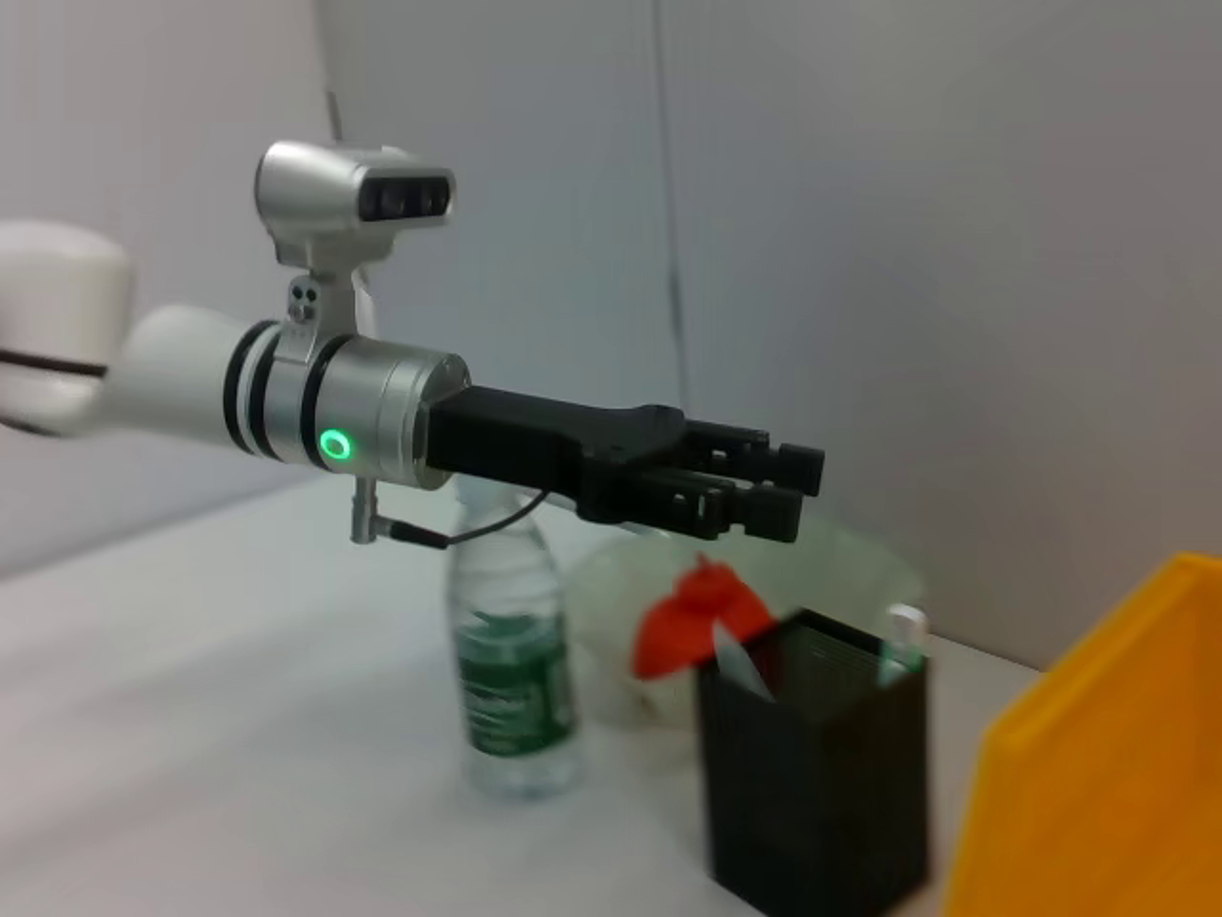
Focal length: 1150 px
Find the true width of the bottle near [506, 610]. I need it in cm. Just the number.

5.3

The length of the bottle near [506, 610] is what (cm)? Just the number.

14.1

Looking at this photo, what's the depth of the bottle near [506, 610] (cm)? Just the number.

56.1

